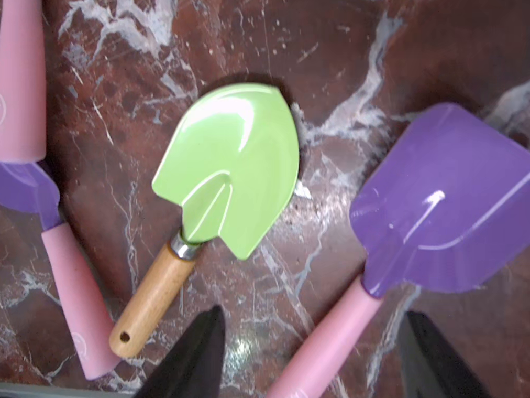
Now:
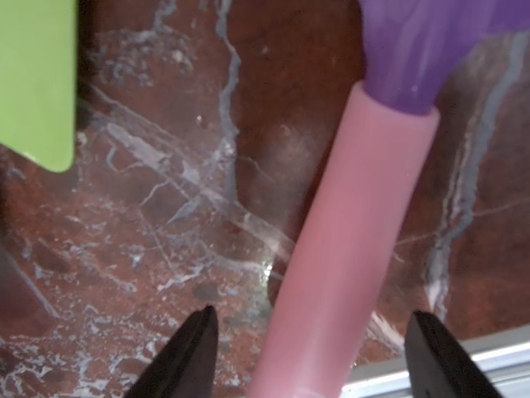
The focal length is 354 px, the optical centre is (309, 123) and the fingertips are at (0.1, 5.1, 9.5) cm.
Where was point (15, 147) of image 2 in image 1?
[224, 239]
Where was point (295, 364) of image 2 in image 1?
[303, 379]
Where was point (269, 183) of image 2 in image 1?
[314, 295]
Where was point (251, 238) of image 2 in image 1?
[296, 314]
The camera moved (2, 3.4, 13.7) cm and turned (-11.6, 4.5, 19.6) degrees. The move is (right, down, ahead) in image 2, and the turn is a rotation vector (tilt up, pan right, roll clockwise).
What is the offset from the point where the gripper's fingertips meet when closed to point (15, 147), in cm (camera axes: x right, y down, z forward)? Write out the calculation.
Same point in image 1: (224, 239)
Lens distortion: small
Corrected for the turn = (224, 239) rotated by (11.6, -4.5, -19.6) degrees = (231, 191)
Shift in x = 231 - 15 = 216 px
Pixels from centre = 231 - 309 = -78 px
Depth = (focal length * move right - pixels from centre * move ahead) / shift = (354 * 2 - (-78) * 13.7) / 216 = (708 - (-1068.6)) / 216 = 1776.6 / 216 = 8.2 cm
Right of the camera = (x - centre x) * depth / focal length = (15 - 309) * 8.2 / 354 = -6.8 cm
Down from the camera = (y - centre y) * depth / focal length = (147 - 123) * 8.2 / 354 = 0.6 cm
Offset = (right, down, depth) - fingertips = (-6.8, 0.6, 8.2) - (0.1, 5.1, 9.5) = (-6.9, -4.5, -1.3) cm
If I closed now, would that point be between the fingertips? no
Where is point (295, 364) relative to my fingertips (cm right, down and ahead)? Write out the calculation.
Same point in image 1: (303, 379)
Lens distortion: small, but non-square pixels can throw off triangulation
Depth by eye: about 8.5 cm
Right of the camera: about -0.3 cm
Down from the camera: about 5.4 cm
Offset = (right, down, depth) - fingertips = (-0.3, 5.4, 8.5) - (0.1, 5.1, 9.5) = (-0.4, 0.3, -1.0) cm
If I closed now, would that point be between the fingertips? yes
